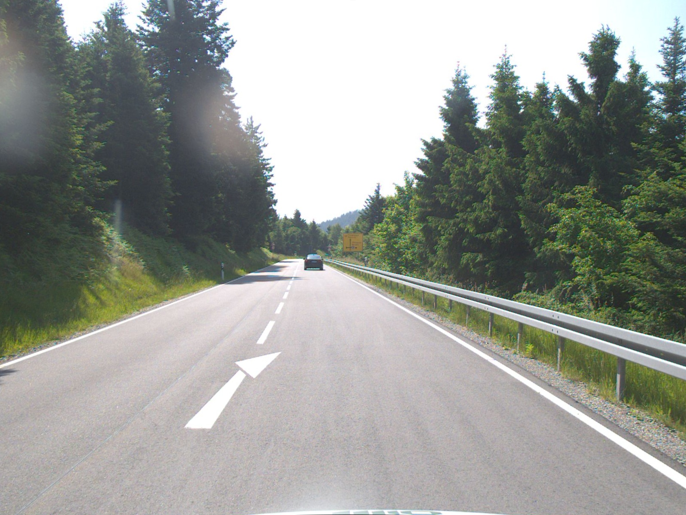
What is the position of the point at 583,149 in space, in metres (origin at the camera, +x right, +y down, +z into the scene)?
(10.41, -4.45, 29.83)

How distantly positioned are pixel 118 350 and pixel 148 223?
36.5m

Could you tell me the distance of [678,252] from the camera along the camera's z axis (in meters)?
18.7

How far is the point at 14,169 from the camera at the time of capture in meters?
19.4

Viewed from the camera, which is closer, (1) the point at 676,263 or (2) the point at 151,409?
(2) the point at 151,409

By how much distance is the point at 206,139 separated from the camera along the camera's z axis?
60059 millimetres

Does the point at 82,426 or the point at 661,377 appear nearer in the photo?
the point at 82,426

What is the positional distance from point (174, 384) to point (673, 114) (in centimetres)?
2486

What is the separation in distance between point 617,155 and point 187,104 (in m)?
37.3

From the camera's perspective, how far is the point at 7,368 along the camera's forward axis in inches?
398

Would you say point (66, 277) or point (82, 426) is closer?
point (82, 426)

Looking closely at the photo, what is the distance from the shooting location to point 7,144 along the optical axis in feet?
56.0

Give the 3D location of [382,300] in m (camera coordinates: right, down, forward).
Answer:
(1.35, 1.40, 23.62)

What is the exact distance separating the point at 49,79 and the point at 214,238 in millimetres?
52320

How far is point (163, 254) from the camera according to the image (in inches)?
1524

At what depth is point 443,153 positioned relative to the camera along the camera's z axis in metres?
45.6

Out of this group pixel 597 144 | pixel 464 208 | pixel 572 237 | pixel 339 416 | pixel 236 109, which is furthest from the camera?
pixel 236 109

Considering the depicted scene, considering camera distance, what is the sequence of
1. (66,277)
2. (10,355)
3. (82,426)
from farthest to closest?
(66,277) → (10,355) → (82,426)

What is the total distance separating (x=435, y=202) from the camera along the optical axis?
4467cm

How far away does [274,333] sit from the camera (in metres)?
13.7

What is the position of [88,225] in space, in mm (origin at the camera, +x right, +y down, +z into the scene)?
(-11151, -1324, 30518)

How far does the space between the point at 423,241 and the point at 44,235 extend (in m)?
29.8

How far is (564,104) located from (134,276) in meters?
19.9
